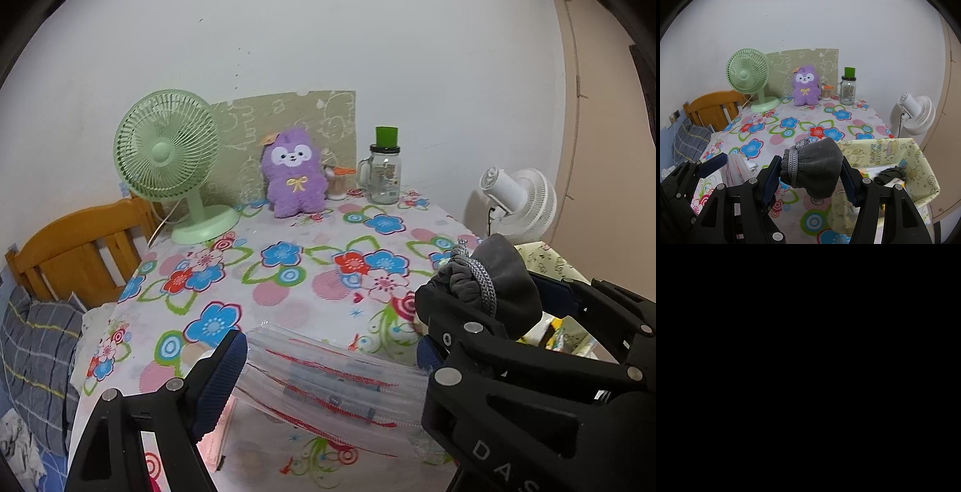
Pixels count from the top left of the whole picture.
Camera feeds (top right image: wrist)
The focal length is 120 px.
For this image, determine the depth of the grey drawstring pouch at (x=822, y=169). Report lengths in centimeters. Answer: 8.9 cm
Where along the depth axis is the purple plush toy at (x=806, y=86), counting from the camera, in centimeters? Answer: 53.2 cm
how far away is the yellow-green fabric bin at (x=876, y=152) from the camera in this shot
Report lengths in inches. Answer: 8.3 in
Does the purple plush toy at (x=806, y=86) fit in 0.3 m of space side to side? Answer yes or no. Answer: yes
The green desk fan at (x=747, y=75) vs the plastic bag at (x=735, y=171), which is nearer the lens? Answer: the plastic bag
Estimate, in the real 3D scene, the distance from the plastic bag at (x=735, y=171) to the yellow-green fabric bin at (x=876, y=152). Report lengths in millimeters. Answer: 257 mm
